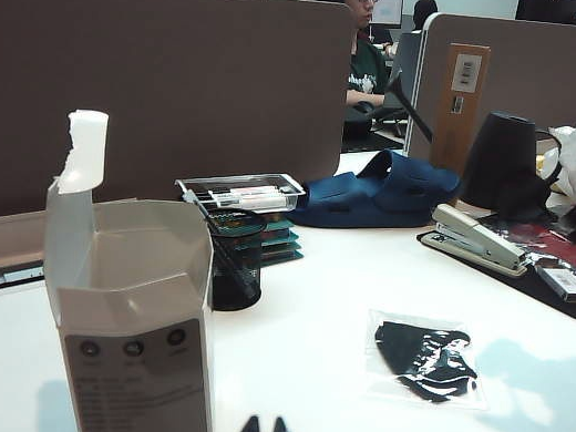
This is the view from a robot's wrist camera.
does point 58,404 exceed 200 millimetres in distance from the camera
Yes

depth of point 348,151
1310 millimetres

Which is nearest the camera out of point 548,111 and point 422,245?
Point 422,245

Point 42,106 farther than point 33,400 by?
239 millimetres

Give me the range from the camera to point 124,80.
730 millimetres

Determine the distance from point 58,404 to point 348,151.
994 millimetres

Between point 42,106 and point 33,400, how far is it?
399 millimetres

